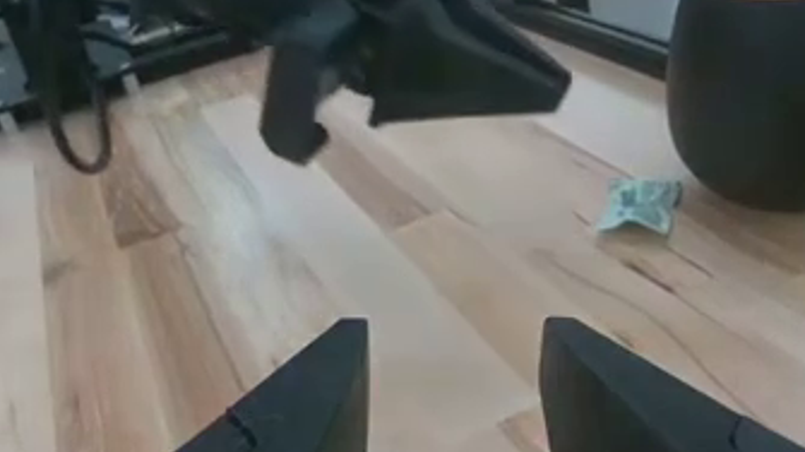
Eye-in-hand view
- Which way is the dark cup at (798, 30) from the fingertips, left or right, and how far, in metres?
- right: 0.154 m
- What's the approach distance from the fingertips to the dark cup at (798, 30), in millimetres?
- about 217 mm
